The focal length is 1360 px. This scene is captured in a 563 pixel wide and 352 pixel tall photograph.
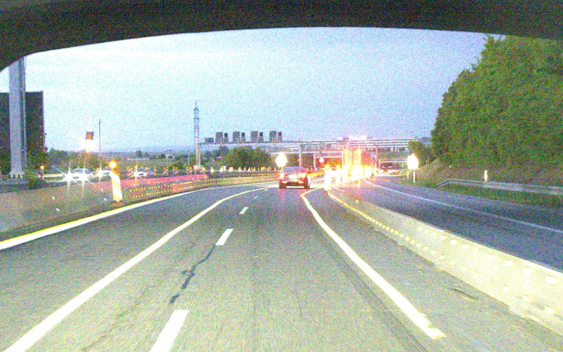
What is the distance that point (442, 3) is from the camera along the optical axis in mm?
45726

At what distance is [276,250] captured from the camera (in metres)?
23.3

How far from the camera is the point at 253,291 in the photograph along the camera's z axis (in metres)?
15.9

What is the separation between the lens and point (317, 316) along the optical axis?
1333 centimetres

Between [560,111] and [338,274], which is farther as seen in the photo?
[560,111]

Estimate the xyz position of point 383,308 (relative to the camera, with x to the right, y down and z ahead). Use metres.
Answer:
(1.06, 1.36, 14.18)

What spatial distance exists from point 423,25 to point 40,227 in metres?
20.6

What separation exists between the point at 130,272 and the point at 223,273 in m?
1.26

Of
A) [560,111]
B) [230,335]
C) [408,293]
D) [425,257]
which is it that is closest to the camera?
[230,335]

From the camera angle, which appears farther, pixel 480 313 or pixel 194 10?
pixel 194 10

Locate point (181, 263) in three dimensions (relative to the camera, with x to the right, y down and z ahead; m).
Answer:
(-1.48, 1.29, 20.19)

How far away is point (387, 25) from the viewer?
153 feet

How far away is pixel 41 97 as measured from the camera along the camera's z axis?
55.2 m

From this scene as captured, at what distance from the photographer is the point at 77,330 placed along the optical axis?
1212 cm

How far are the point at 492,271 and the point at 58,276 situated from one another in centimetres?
555

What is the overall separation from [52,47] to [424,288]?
85.5 ft

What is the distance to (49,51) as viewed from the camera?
135ft

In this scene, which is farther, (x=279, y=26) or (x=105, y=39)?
(x=279, y=26)

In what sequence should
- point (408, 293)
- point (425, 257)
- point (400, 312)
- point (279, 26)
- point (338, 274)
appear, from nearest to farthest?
1. point (400, 312)
2. point (408, 293)
3. point (338, 274)
4. point (425, 257)
5. point (279, 26)

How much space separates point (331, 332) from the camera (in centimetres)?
1212

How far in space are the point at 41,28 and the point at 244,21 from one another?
659cm

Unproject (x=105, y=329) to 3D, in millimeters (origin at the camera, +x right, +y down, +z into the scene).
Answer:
(-1588, 1375, 12249)

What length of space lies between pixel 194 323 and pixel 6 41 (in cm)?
2763
